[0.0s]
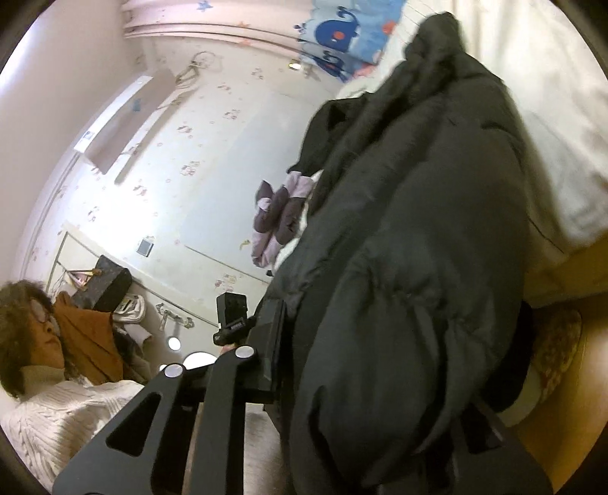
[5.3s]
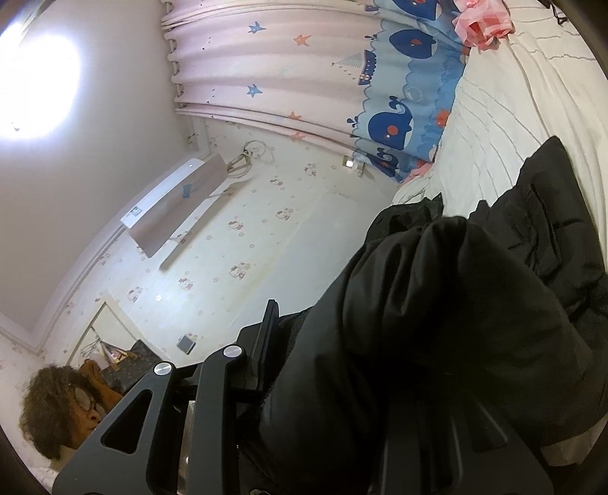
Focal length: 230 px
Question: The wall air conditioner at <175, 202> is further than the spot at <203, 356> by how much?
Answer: approximately 33.5 cm

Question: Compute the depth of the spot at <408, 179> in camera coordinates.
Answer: approximately 117.5 cm

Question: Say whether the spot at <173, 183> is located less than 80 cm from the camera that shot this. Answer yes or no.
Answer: no

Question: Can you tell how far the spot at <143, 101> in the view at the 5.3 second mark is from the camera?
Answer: approximately 127.5 cm

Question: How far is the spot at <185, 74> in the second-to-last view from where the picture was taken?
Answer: approximately 140.6 cm

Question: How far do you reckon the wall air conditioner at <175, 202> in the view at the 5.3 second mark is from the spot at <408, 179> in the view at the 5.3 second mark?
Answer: approximately 147.2 cm

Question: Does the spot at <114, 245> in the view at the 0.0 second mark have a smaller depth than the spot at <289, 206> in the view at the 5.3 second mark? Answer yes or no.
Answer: yes

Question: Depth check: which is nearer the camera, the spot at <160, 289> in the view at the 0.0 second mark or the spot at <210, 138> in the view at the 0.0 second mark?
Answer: the spot at <160, 289> in the view at the 0.0 second mark

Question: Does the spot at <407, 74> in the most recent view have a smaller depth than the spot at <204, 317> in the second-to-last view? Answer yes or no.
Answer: yes

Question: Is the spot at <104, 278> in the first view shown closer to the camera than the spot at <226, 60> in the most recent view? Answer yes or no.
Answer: yes

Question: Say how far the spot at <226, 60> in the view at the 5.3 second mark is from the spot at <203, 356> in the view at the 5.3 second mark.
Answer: approximately 184.3 cm

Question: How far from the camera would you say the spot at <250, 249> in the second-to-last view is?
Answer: approximately 120.4 cm

